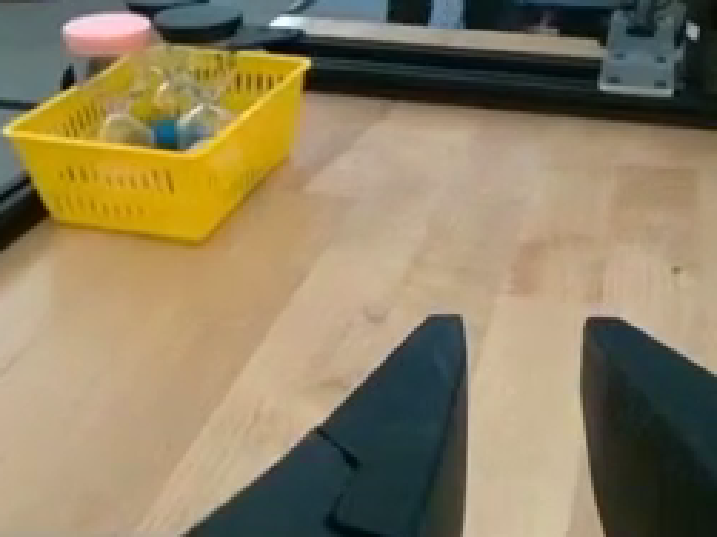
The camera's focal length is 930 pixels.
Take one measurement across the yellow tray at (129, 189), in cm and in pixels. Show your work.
Actual size ≈ 15.2 cm
Opposite edges: (20, 161), (293, 141)
Size in the image = √((293 − 20)² + (161 − 141)²) = 274 px
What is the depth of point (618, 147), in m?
0.591
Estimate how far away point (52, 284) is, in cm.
44.0
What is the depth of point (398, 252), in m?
0.472
